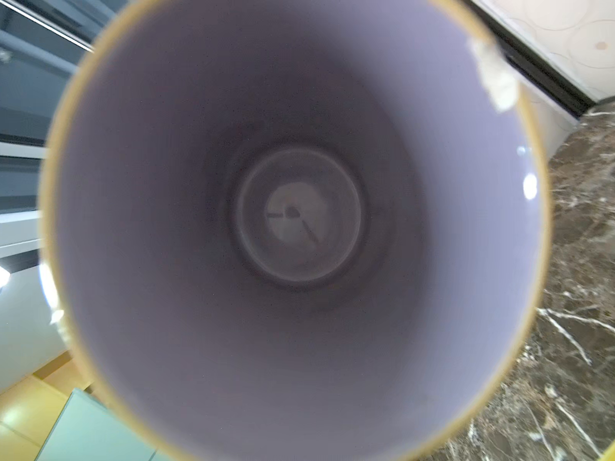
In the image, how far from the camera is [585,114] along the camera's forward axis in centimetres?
52.3

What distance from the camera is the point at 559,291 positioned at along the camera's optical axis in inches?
15.12

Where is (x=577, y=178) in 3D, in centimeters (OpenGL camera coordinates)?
(50.2, 9.1, -46.0)

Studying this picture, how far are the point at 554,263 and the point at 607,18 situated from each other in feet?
1.299

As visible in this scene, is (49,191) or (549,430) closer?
(49,191)

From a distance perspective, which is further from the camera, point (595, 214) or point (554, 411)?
point (595, 214)

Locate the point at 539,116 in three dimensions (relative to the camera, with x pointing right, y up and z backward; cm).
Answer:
(55.1, 25.5, -59.1)

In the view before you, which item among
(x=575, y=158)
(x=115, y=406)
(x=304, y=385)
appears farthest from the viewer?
(x=575, y=158)

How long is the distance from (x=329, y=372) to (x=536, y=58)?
78.5 centimetres

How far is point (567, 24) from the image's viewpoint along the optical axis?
0.459 meters

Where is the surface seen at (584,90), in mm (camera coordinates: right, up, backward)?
(606, 288, -541)

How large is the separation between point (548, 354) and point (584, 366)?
0.139 feet

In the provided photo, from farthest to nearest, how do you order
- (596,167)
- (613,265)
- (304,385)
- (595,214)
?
(596,167), (595,214), (613,265), (304,385)

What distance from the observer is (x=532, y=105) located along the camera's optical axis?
0.588 metres

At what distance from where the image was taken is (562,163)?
510 mm

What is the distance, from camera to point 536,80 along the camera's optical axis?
1.828 ft

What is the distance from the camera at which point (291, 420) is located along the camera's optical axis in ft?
0.202

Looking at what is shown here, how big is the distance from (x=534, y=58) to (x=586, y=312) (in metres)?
0.514

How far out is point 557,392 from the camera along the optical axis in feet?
1.049

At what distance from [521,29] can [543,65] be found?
9.3 cm

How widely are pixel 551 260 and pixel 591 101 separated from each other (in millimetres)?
399

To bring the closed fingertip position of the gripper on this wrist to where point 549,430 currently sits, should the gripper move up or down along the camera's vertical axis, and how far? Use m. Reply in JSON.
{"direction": "down", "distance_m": 0.180}

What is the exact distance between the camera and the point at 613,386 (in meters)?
0.278

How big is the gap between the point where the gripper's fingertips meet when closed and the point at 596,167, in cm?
63.4

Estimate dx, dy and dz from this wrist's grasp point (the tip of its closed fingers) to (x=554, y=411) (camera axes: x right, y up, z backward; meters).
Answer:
(0.306, -0.162, -0.218)

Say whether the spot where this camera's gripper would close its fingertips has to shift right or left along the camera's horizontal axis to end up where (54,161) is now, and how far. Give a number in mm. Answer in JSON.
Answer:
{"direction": "left", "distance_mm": 50}

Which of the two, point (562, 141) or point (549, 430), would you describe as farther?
point (562, 141)
